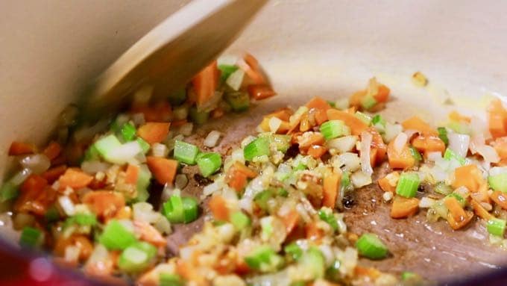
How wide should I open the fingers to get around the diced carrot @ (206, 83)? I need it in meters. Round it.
Approximately 0.01 meters
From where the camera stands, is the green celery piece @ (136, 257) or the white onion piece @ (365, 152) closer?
The green celery piece
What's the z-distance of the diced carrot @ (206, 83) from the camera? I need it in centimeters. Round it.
Approximately 35 centimeters
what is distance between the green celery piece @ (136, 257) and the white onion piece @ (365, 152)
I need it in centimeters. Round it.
Approximately 9 centimeters
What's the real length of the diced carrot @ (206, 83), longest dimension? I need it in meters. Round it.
Approximately 0.02 meters
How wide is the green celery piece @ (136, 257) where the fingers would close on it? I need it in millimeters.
Approximately 8 millimeters
